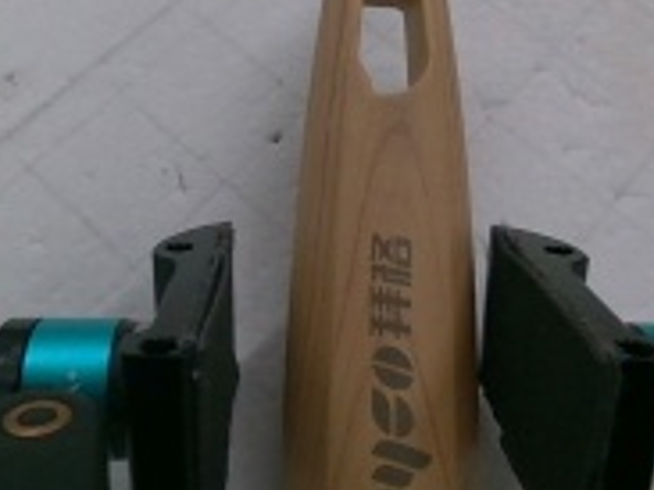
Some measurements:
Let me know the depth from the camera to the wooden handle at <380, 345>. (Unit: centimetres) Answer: The camera is separated from the wooden handle at <380, 345> by 9.1 cm.
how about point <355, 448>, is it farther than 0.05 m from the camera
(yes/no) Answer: Yes
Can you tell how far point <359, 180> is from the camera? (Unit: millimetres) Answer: The distance from the camera to point <359, 180> is 98 mm.
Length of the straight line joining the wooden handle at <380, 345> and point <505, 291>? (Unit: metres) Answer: distance from the wooden handle at <380, 345> to point <505, 291> is roughly 0.016 m
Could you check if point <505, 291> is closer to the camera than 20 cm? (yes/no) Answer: Yes
